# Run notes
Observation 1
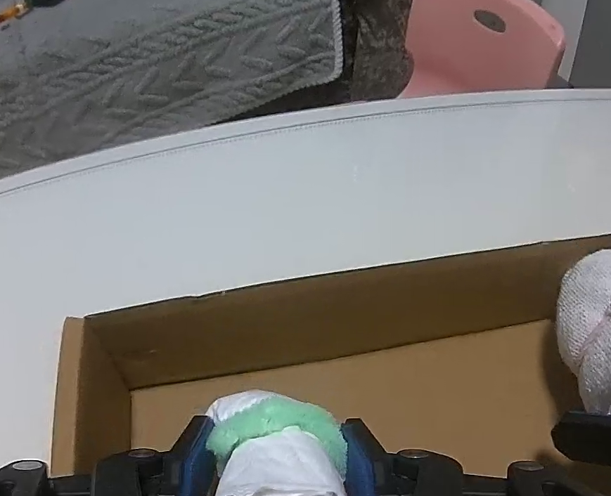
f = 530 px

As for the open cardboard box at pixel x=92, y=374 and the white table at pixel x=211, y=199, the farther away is the white table.
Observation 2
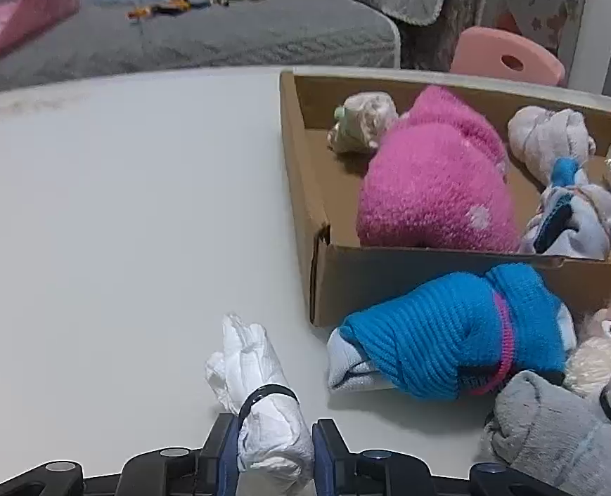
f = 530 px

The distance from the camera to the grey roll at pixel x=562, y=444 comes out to 14.9 centimetres.
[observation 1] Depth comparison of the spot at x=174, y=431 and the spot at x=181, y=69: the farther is the spot at x=181, y=69.
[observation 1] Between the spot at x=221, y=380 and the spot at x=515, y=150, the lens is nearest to the spot at x=221, y=380.
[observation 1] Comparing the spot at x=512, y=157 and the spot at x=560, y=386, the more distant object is the spot at x=512, y=157.
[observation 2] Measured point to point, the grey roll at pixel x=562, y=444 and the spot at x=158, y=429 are 14.4 centimetres apart.
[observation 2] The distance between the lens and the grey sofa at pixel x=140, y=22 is 111.5 centimetres.
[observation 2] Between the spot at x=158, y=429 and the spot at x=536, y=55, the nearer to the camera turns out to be the spot at x=158, y=429.
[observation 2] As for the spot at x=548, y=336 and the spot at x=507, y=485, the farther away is the spot at x=548, y=336.
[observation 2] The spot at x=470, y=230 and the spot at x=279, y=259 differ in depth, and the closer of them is the spot at x=470, y=230.
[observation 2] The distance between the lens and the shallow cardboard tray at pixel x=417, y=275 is 20.7 centimetres.
